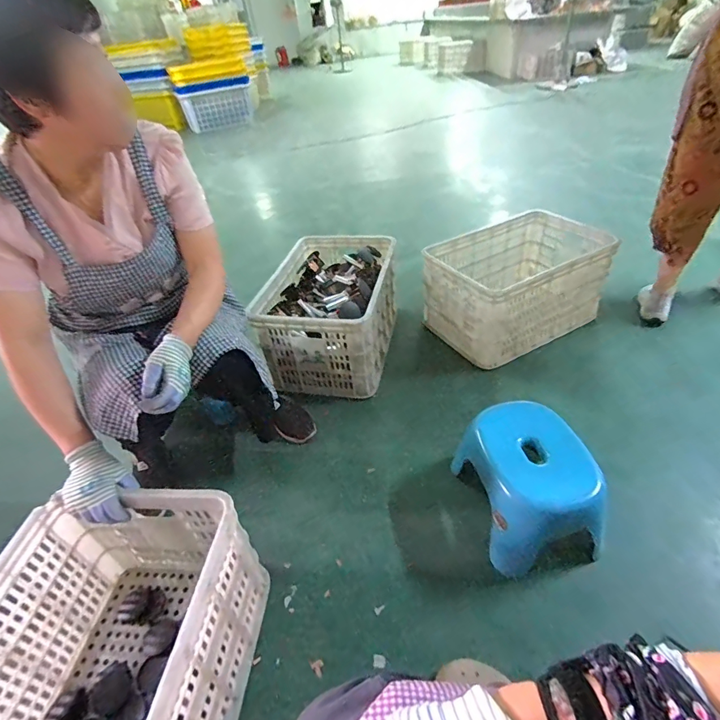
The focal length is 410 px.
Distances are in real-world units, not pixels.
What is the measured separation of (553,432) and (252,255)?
2.29m

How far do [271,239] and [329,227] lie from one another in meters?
0.38

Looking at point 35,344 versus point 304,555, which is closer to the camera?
point 35,344

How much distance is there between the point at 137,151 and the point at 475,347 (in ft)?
3.39

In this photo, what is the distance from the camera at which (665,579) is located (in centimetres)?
81.0

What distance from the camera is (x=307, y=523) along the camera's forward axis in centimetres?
95.8

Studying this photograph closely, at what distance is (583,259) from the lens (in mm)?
1296

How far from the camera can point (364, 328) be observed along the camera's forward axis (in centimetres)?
113.5

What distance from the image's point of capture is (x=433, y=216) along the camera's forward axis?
2619mm

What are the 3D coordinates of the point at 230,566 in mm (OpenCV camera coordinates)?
(-223, 356, 706)

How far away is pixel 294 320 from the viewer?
3.700 ft

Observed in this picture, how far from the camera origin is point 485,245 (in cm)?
154.4

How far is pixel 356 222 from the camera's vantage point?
2533 mm

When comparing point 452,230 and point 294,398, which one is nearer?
point 294,398

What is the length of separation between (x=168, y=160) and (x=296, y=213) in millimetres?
1752

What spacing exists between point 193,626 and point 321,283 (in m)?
1.10

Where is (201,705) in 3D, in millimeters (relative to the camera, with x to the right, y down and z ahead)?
(-236, 515, 612)

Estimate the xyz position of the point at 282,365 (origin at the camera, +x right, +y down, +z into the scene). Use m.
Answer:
(-0.240, 0.018, 1.263)

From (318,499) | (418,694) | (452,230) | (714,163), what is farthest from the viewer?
(452,230)

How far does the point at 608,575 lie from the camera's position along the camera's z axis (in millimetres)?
807

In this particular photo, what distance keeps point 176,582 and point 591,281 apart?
1452 millimetres

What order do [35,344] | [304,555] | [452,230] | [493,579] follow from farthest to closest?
1. [452,230]
2. [304,555]
3. [493,579]
4. [35,344]

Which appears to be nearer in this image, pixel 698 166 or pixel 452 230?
pixel 698 166
